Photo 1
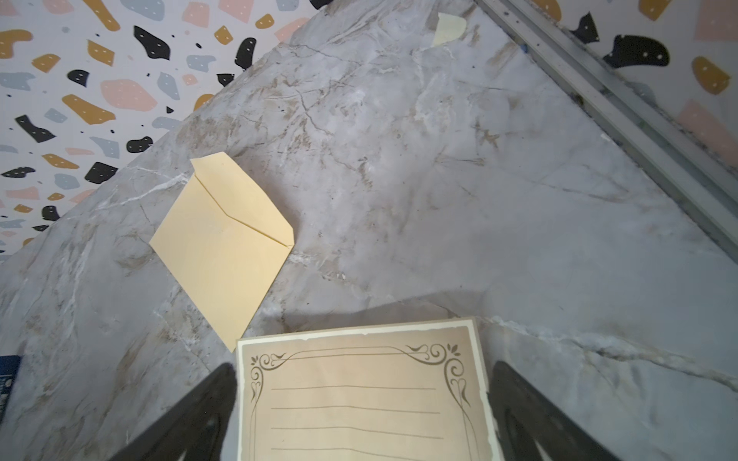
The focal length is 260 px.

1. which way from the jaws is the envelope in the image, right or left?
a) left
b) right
a
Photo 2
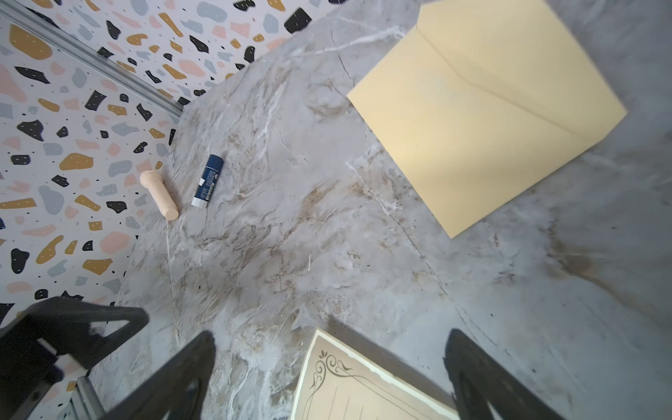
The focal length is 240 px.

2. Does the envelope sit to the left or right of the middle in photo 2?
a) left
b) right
b
